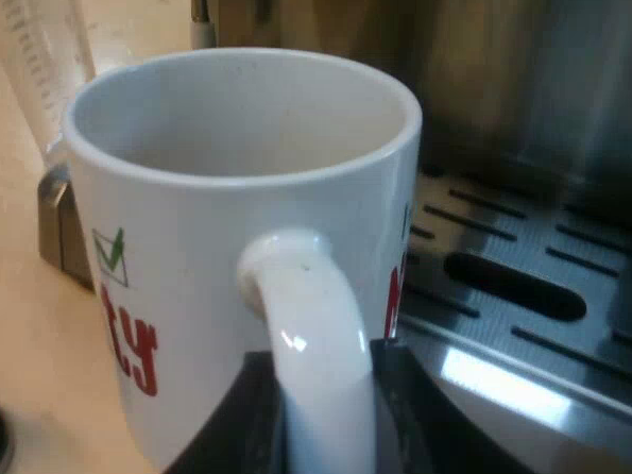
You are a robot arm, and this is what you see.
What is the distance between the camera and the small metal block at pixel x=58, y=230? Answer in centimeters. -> 30.5 centimeters
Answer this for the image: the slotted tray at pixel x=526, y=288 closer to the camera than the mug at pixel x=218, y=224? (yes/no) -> no
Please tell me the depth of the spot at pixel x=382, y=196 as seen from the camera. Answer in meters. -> 0.142 meters
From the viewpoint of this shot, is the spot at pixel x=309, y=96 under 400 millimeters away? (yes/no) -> yes
